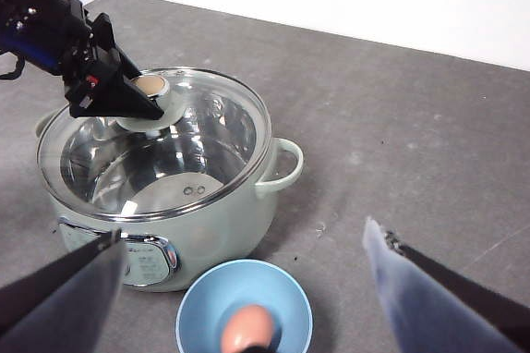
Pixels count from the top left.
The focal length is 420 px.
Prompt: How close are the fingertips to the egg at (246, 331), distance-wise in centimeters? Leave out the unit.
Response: 27.7

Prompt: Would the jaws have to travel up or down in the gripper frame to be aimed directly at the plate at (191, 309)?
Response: down

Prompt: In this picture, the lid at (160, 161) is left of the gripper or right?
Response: left

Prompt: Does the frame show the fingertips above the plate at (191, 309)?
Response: yes

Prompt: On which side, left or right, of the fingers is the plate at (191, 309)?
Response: left

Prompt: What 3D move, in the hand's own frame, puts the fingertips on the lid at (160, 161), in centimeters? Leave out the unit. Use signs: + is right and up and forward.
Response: (-11.1, -12.0, 37.2)

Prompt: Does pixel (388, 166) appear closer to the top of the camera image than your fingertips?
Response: yes

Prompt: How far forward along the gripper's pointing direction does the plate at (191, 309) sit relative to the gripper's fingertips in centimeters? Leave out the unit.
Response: 19.5

